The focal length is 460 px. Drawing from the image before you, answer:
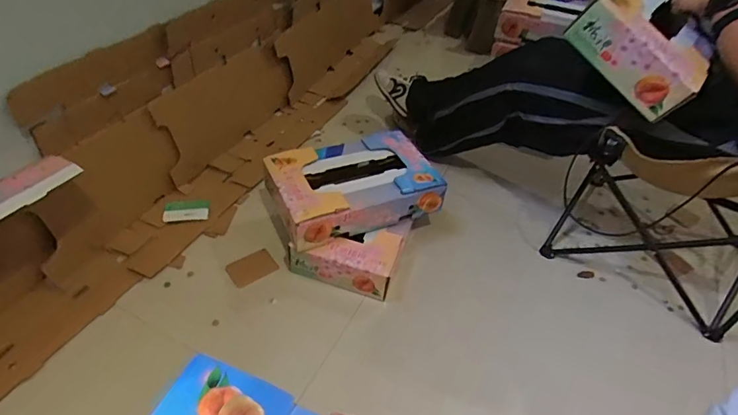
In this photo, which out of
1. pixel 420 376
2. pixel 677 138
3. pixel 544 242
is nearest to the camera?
pixel 677 138

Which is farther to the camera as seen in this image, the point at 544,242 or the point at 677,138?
the point at 544,242

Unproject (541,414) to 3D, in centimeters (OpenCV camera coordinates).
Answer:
(40.4, 48.4, 108.1)

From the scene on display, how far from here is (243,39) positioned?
4.619ft

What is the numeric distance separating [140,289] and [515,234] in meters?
0.994

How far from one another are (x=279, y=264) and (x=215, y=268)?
6.14 inches

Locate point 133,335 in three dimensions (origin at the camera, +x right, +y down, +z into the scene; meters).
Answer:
(-0.500, 0.272, 0.979)

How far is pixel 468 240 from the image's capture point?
4.320 ft

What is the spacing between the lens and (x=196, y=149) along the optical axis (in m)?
1.397

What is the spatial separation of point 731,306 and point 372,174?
94.1 cm

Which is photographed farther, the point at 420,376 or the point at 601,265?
the point at 601,265

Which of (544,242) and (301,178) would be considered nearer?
(301,178)

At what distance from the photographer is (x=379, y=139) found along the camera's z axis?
1.244 meters

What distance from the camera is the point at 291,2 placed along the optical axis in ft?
5.024

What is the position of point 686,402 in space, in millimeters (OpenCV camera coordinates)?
(742, 456, 1077)

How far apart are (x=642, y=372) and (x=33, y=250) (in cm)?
144.5

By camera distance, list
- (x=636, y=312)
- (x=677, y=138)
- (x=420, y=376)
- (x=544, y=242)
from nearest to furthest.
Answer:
1. (x=677, y=138)
2. (x=420, y=376)
3. (x=636, y=312)
4. (x=544, y=242)

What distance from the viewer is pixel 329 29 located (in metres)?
1.863

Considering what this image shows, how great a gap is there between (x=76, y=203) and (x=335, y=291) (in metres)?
0.634

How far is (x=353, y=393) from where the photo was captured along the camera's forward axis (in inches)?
40.56

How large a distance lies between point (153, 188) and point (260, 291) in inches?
16.43

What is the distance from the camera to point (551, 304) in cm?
121.9

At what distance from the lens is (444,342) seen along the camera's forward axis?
114.7 cm
